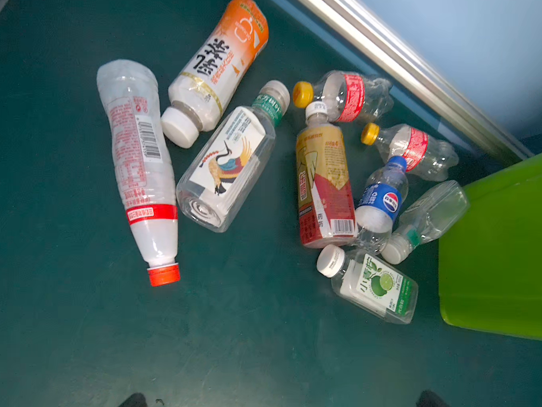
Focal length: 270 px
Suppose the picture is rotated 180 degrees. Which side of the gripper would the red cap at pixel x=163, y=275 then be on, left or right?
Right

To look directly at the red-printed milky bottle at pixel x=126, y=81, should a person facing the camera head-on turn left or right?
Right

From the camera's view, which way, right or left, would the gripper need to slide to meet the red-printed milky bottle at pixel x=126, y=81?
Left

